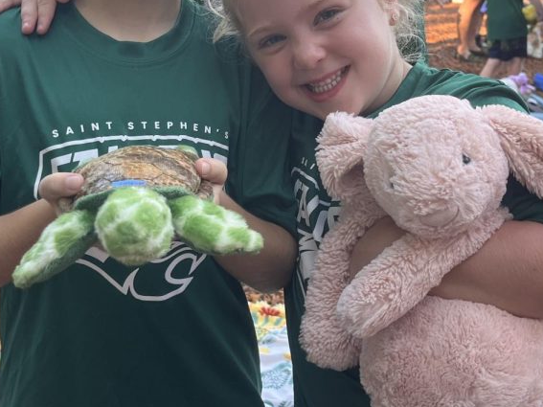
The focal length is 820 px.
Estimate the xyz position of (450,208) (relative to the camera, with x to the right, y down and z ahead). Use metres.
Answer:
(0.26, 0.01, 1.18)

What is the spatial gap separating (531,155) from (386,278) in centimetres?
29

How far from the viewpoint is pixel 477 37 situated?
10.4 meters

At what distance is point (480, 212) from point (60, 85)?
755 millimetres

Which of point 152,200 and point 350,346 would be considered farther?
point 350,346

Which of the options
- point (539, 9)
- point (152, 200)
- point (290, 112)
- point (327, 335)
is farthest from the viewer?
point (539, 9)

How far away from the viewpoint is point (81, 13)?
1543mm

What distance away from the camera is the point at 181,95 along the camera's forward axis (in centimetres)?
149

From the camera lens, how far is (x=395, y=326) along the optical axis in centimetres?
129

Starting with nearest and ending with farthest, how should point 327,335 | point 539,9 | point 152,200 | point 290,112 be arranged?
point 152,200 < point 327,335 < point 290,112 < point 539,9

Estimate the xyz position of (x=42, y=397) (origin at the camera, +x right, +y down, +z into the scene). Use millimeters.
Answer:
(-410, 346, 1528)

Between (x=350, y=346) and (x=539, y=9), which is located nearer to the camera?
(x=350, y=346)

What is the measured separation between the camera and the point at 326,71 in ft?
4.63

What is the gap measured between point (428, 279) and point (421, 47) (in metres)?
0.76

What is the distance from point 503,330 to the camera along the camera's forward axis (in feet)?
4.11

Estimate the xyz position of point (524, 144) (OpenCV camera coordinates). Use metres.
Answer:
(0.39, -0.09, 1.24)

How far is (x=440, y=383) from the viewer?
1.25 meters

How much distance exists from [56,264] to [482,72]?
7.82m

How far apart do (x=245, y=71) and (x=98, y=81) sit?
0.29 m

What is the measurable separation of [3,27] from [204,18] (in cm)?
38

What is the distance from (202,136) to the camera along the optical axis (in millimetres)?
1483

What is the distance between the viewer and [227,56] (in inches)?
62.6

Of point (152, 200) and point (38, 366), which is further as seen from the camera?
point (38, 366)
